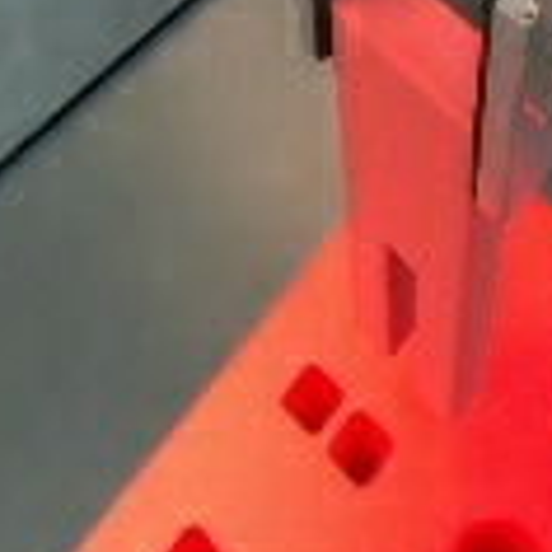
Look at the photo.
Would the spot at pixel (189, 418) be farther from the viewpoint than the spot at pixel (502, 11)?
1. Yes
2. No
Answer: 1.
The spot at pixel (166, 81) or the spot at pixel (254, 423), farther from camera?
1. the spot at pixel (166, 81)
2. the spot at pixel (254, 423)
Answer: 1.
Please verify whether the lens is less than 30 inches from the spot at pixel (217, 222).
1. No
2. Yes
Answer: 2.
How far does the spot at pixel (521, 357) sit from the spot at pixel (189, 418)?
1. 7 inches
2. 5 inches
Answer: 2.
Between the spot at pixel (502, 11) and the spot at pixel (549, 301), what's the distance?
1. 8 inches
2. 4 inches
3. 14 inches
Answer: 1.
